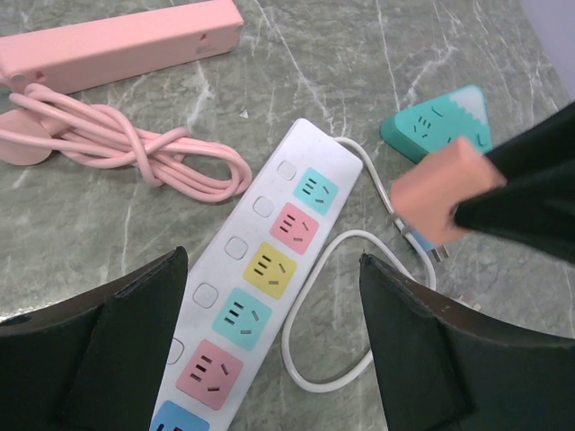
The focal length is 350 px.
If the arm drove the camera straight at either of the white power strip or the teal triangular socket block at (422, 129) at the same speed, which would leave more time to stop before impact?
A: the white power strip
B: the teal triangular socket block
B
A laser rangefinder at the camera fires one pulse that strikes both the teal triangular socket block at (422, 129) and the white power strip. Does the reflection off the teal triangular socket block at (422, 129) come back earlier?
A: yes
B: no
B
To push the teal triangular socket block at (422, 129) toward the white power strip, which side of the teal triangular socket block at (422, 129) does my hand go on, left or right, from the camera's view?
A: right
B: left
A
Which way would a fan aimed from the teal triangular socket block at (422, 129) at the white power strip push the air, right or left as seen by the camera?
A: left
B: right
A
